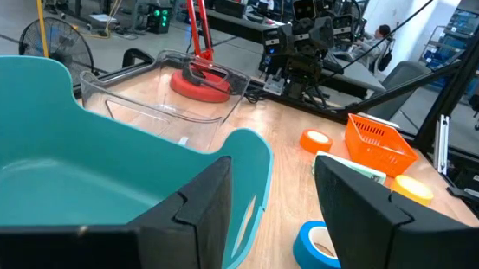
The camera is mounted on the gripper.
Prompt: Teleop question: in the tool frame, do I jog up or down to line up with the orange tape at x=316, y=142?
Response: down

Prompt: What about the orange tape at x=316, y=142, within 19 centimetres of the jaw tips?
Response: nope

